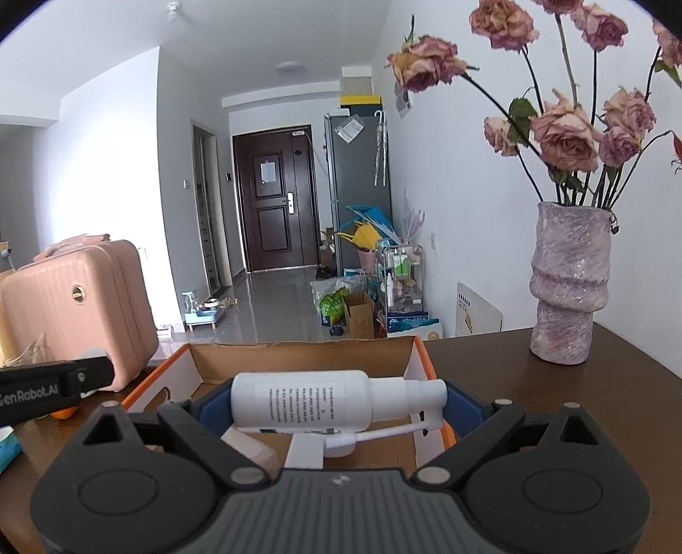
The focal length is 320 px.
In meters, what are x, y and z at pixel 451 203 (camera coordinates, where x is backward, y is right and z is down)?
(-1.382, 0.514, -0.493)

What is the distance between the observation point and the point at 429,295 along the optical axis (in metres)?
1.89

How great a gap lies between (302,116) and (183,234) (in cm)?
254.7

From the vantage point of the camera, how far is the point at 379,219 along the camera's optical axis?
7.803ft

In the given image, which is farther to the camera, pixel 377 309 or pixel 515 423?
pixel 377 309

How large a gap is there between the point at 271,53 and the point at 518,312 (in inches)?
132.09

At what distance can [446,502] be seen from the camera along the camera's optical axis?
1.85 inches

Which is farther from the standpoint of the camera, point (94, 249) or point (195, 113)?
point (195, 113)

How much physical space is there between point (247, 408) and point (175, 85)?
3414mm

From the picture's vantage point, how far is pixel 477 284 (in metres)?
1.20

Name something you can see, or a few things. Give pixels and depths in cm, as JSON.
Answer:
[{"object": "thin nozzle tube", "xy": [307, 403], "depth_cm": 11.5}]

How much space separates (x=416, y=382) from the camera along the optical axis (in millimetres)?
127

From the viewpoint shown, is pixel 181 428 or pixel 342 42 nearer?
pixel 181 428

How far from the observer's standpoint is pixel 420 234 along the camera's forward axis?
194.4cm

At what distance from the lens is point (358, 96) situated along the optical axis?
2586mm

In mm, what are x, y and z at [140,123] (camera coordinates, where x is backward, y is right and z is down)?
(-1962, -1734, -1578)

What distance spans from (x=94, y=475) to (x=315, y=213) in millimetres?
4638

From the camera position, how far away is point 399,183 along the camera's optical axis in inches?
93.05
